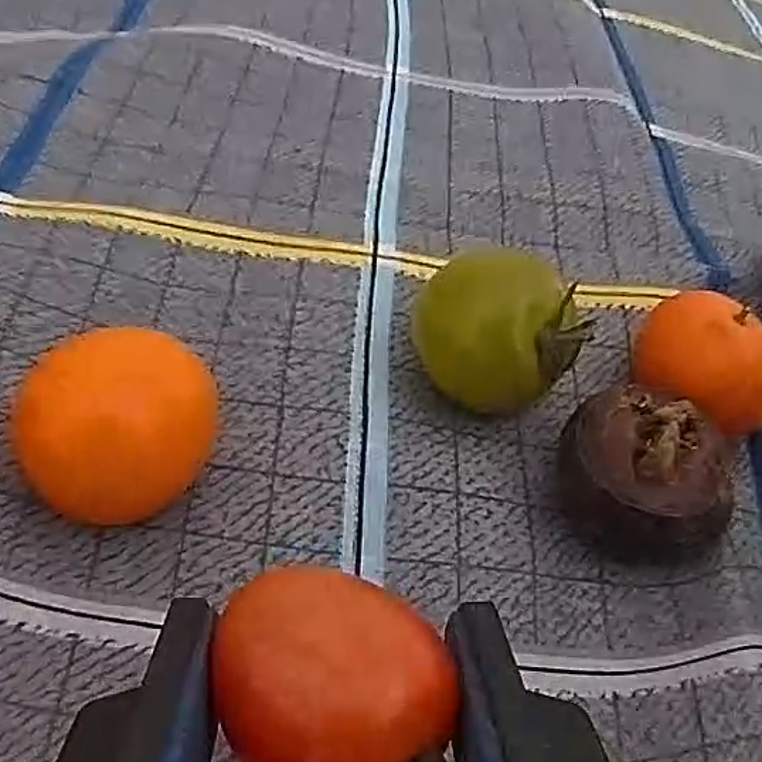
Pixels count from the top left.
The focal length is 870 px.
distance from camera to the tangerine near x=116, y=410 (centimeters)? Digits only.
15.0

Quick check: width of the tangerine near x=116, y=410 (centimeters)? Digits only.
3.9

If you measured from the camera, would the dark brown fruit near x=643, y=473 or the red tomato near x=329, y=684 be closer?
red tomato

